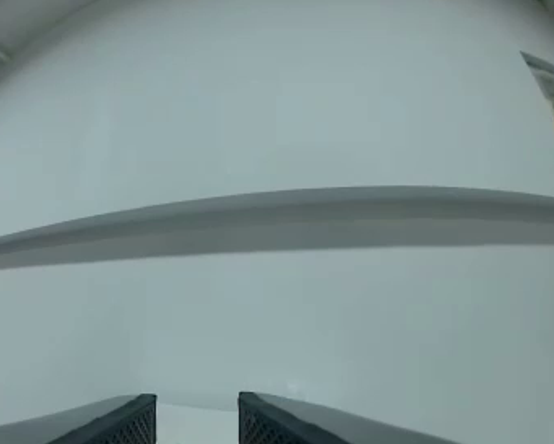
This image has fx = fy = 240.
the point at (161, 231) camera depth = 92.8 cm
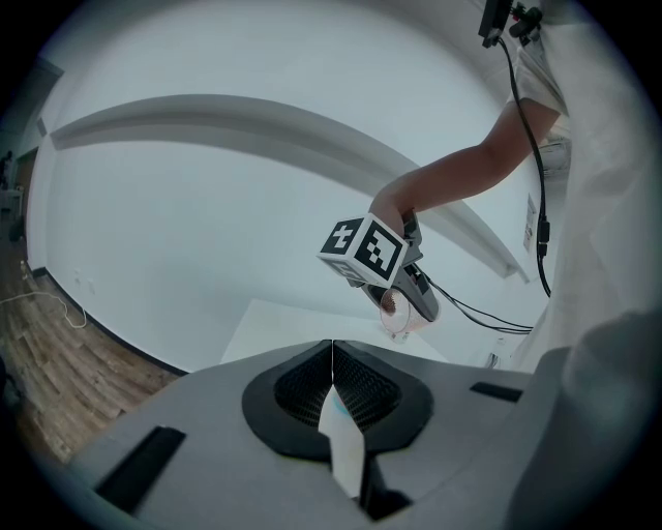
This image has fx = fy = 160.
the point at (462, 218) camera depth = 83.4 cm
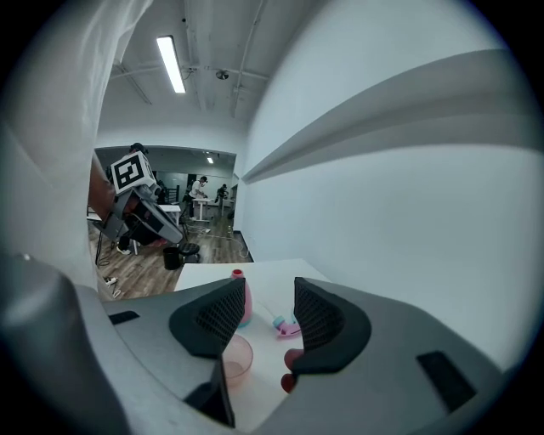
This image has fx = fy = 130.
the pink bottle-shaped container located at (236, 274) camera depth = 27.1 cm
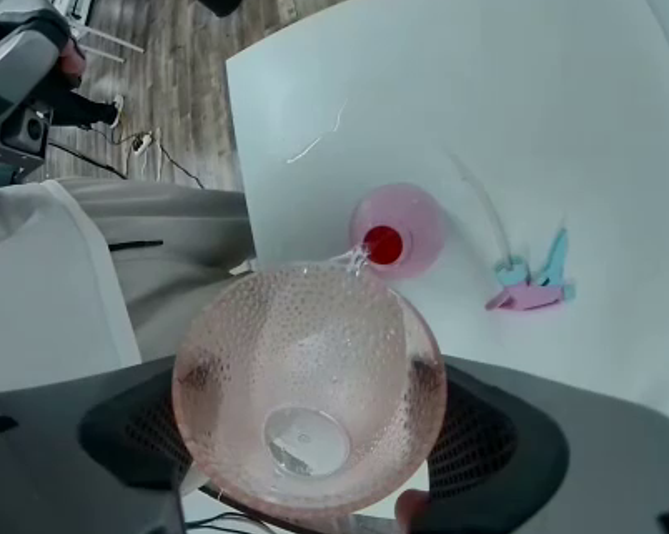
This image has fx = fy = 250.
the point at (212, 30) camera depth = 107.9 cm
